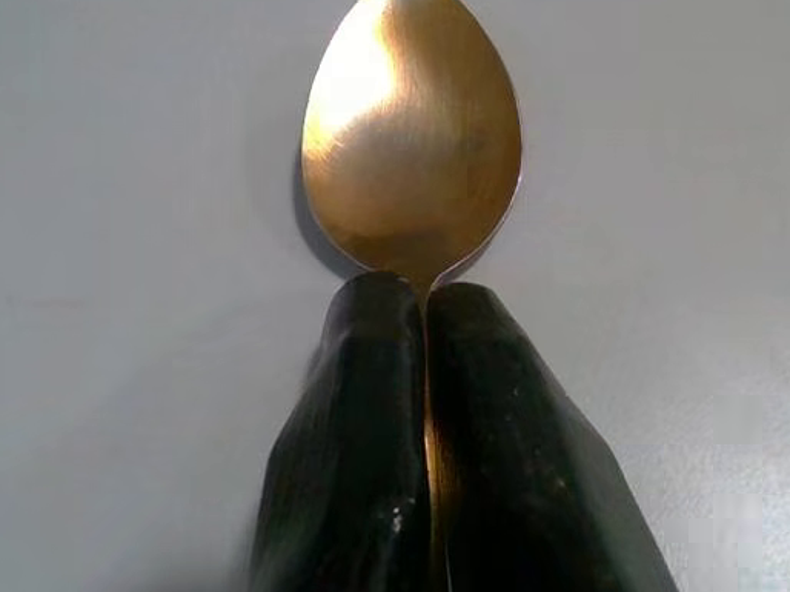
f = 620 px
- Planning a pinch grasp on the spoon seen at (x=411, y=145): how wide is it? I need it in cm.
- 4.3 cm wide.
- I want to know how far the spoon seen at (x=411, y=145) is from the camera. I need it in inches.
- Somewhere near 4.4 in.
